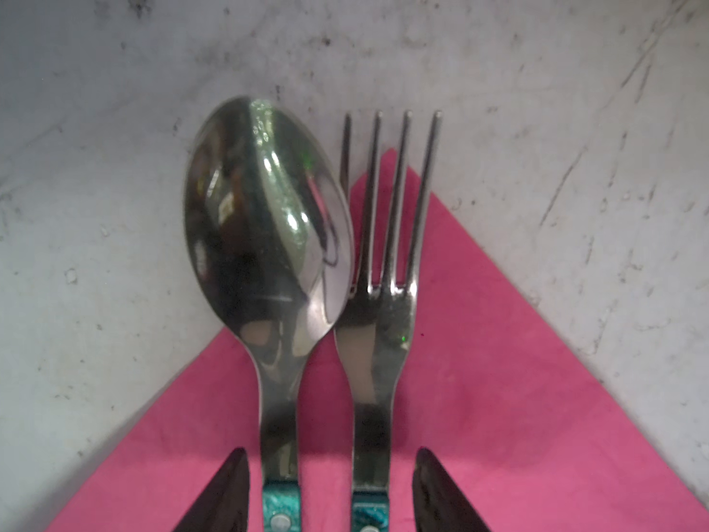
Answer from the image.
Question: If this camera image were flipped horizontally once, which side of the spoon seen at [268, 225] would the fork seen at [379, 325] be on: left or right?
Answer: left

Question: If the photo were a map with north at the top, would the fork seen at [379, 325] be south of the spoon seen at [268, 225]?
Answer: yes

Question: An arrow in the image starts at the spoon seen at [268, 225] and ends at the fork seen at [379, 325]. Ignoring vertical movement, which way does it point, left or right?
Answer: right

